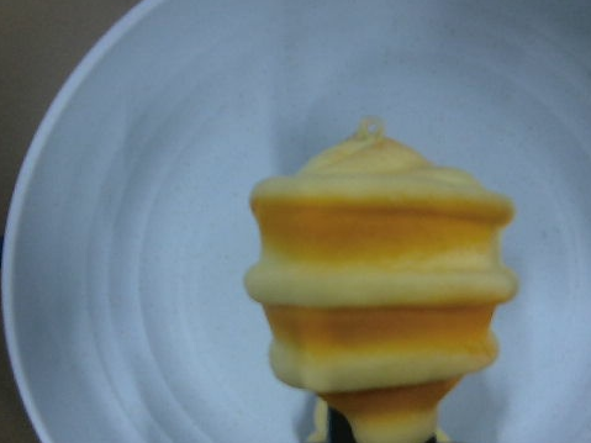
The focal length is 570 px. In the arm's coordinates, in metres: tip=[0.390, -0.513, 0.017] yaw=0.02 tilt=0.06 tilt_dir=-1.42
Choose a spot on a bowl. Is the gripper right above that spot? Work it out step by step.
Bowl: pixel (505, 58)
Where the gripper would land: (367, 384)
Gap right in the picture ≈ 0.039 m
Gap up in the picture ≈ 0.098 m
Picture right, in the arm's axes = (cos(yaw), sin(yaw)) = (cos(0.02), sin(0.02)) = (1.000, 0.020)
Picture up, in the arm's axes = (-sin(yaw), cos(yaw)) = (-0.020, 1.000)
Move = gap right × picture right + gap up × picture up = 0.039 × (1.000, 0.020) + 0.098 × (-0.020, 1.000) = (0.037, 0.099) m
New position = tip + move = (0.390, -0.513) + (0.037, 0.099) = (0.427, -0.414) m
Distance to move = √(0.037² + 0.099²) = 0.106 m
Lined up (within 0.02 m)? 0.106 ≥ 0.02, so no
